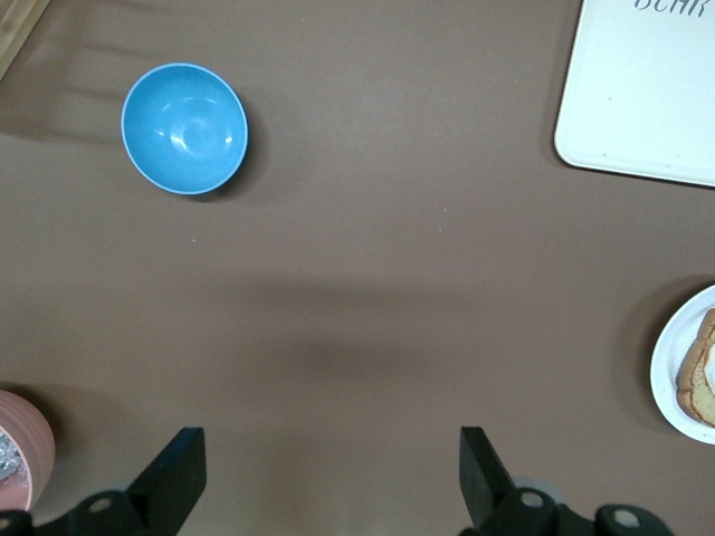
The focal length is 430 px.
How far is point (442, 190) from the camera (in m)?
0.518
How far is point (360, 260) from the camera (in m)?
0.534
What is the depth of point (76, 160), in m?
0.512
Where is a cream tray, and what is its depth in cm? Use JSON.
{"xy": [648, 101], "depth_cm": 49.8}
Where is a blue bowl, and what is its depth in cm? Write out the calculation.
Pixel: (184, 127)
Edges: (140, 172), (228, 84)
Size in pixels = sqrt((228 - 140)**2 + (172 - 84)**2) = 124 px
Real size ~ 13.7 cm
Distance from the camera = focal length * real size / size in pixels = 430 * 13.7 / 124 = 47.5 cm
